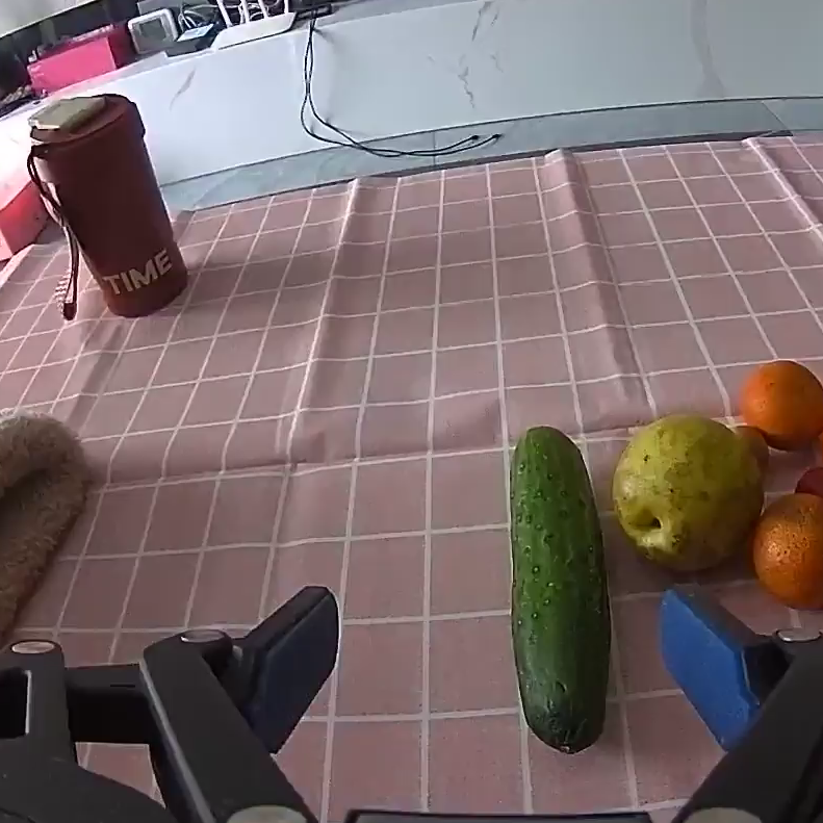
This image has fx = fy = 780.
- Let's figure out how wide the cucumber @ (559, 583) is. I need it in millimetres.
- 36 millimetres
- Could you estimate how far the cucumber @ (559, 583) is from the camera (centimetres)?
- 28.4 centimetres
